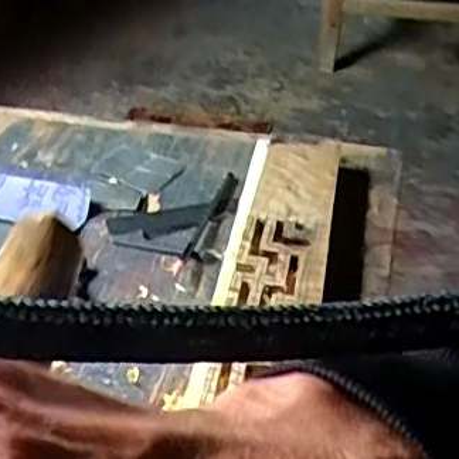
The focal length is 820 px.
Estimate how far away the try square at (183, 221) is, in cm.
74.0
